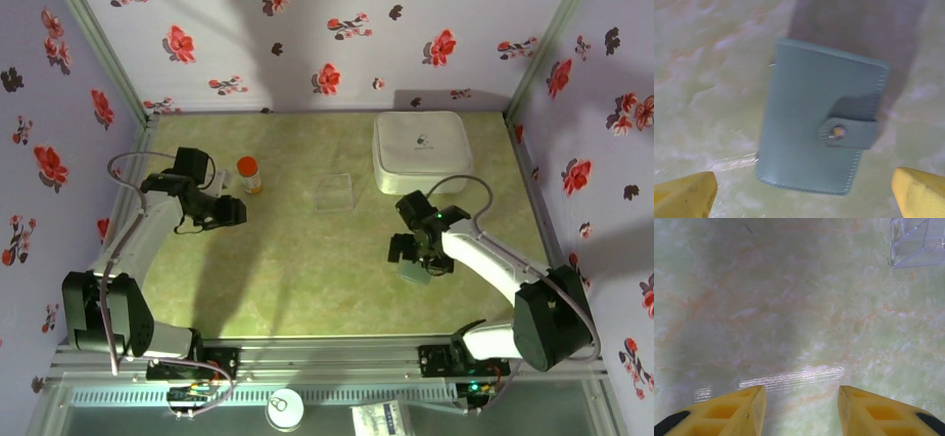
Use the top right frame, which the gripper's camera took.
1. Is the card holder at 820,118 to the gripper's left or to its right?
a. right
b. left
a. right
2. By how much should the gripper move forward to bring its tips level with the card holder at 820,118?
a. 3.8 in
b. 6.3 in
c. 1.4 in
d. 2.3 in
c. 1.4 in
